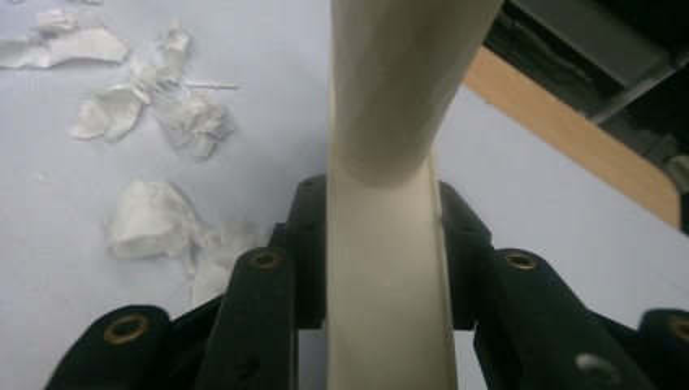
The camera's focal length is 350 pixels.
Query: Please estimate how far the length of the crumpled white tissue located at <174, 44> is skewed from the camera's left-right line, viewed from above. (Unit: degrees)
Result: 85
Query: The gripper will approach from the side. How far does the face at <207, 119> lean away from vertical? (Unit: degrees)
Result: 89
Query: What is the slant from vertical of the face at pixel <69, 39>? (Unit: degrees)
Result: 89
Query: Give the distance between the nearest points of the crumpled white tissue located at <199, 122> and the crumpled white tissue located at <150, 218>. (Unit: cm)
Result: 1.9
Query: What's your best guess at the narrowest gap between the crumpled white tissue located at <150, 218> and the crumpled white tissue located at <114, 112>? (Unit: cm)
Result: 3.0
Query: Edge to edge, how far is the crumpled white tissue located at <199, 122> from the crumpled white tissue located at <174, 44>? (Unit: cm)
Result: 1.1
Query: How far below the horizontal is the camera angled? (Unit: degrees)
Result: 58
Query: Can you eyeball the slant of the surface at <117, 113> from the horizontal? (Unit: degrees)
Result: 0
